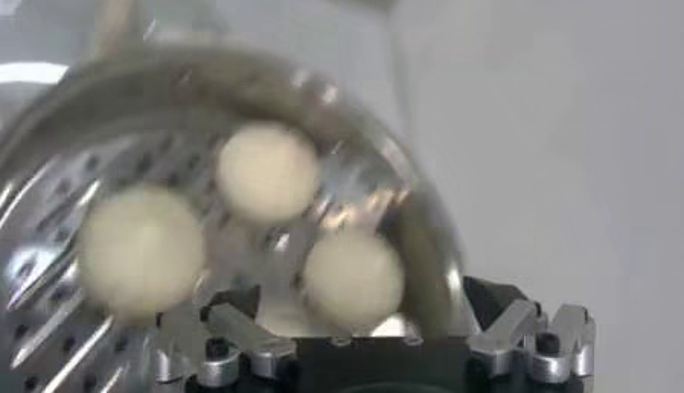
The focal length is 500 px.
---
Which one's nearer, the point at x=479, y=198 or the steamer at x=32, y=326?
the steamer at x=32, y=326
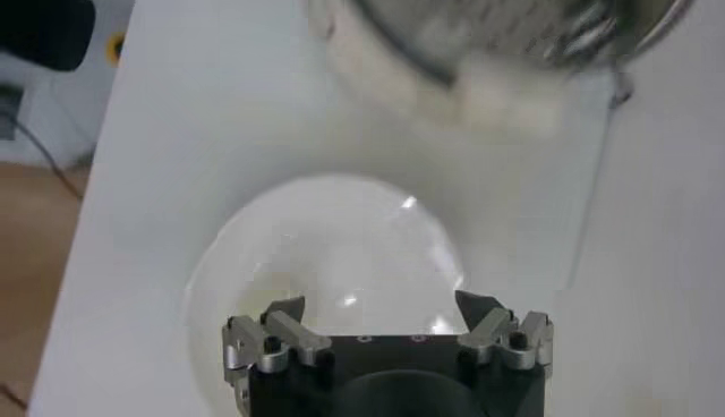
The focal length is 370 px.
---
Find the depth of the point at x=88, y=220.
14.0 inches
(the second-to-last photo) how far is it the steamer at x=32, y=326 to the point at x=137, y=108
5.8 inches
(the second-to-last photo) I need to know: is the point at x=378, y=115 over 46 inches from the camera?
no
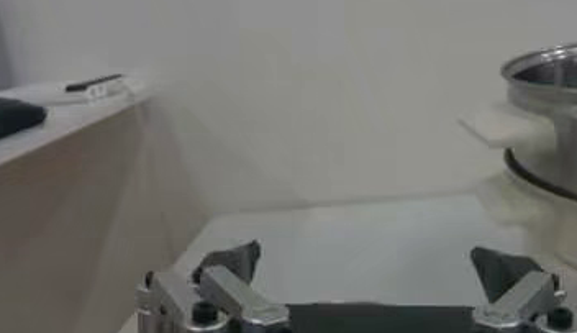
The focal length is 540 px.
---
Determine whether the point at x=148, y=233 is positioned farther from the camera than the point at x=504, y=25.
yes
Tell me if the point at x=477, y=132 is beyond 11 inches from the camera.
yes
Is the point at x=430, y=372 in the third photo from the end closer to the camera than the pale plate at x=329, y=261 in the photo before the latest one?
yes
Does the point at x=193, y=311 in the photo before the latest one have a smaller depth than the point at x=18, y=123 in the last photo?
yes
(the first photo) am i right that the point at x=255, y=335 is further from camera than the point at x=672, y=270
no
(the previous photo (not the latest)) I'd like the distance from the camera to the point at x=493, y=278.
18.9 inches
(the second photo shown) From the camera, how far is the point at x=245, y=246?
15.2 inches
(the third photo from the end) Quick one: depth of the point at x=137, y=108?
13.3 inches
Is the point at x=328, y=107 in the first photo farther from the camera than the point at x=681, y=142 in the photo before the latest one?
no
